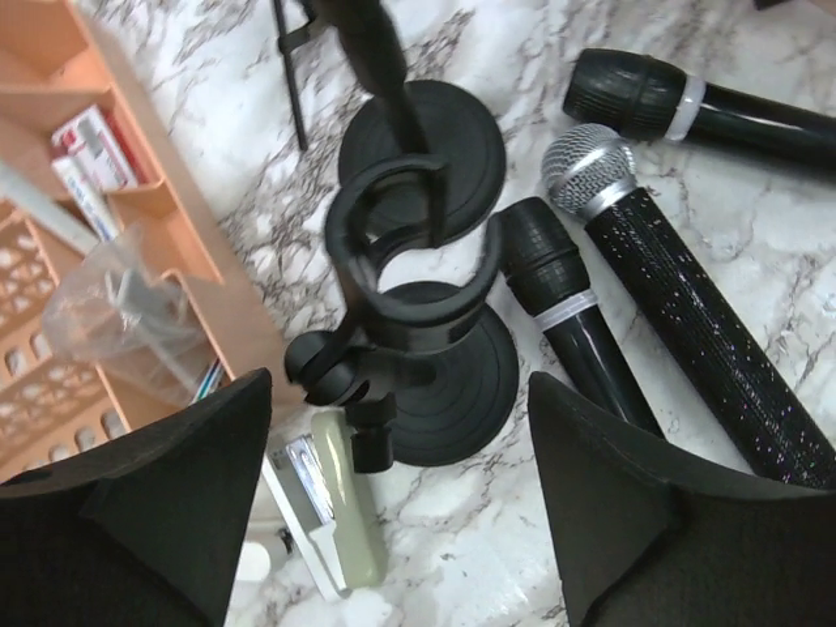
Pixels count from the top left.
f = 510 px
the clip stand @ (419, 365) depth estimate (m): 0.29
